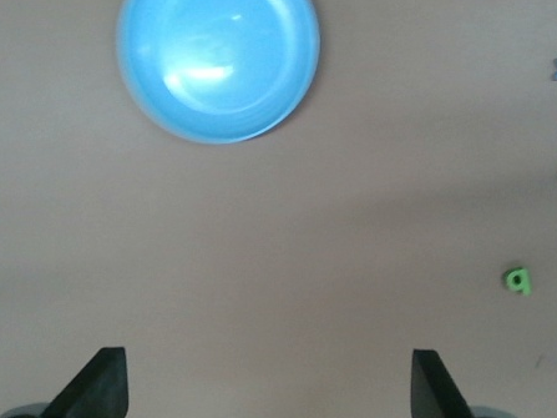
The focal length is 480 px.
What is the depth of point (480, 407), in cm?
58.6
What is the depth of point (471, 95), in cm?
52.0
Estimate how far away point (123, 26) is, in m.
0.486
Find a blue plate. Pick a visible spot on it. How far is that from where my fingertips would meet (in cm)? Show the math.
Where the fingertips would meet: pixel (268, 376), depth ≈ 16.4 cm
Blue plate: pixel (218, 35), depth ≈ 50.4 cm
Forward = object depth − fingertip depth = 50.4 − 16.4 = 34.0 cm
Right of the fingertips ≈ -7.4 cm
Down from the fingertips ≈ -22.7 cm
Straight-line distance = √(forward² + right² + down²) = √(34.0² + (-7.4)² + (-22.7)²) = 41.5 cm
